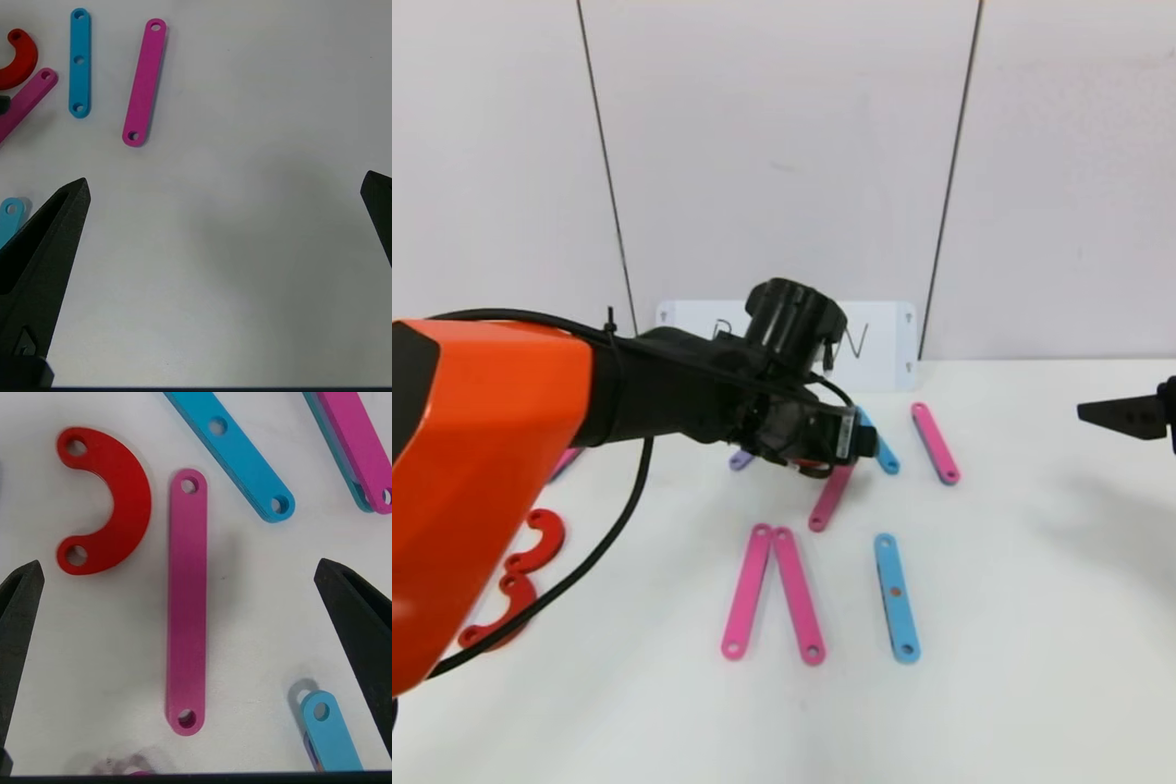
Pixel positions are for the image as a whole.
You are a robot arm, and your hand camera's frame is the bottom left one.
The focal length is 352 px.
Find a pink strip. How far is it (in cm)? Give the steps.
Pixel: (186, 604)
Endpoints: (184, 736), (189, 469)
Apparent size = √((189 - 184)² + (736 - 469)²) = 267 px
True size ≈ 13.0 cm
Distance from the camera = focal length · true size / apparent size = 352 · 13.0 / 267 = 17.1 cm
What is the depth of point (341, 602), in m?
0.103
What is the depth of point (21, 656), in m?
0.099
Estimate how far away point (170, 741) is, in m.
0.173
